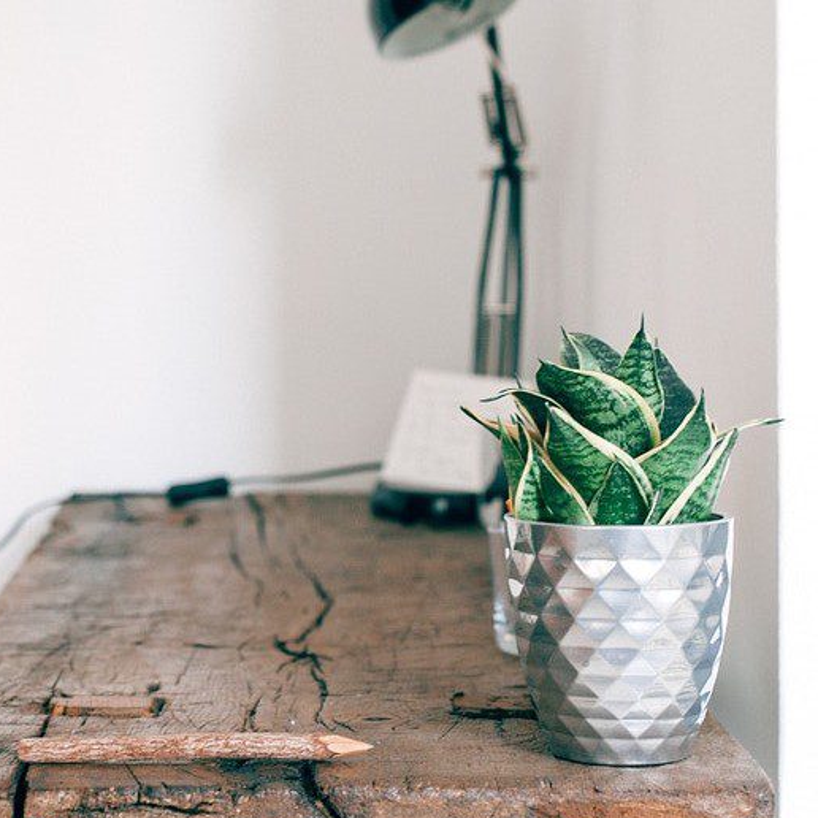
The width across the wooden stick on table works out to 12 millimeters.
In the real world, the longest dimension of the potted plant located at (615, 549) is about 202 millimeters.
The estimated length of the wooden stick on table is 174 millimeters.
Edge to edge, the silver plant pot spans 113 millimeters.
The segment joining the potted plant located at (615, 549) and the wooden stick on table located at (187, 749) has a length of 230 millimeters.
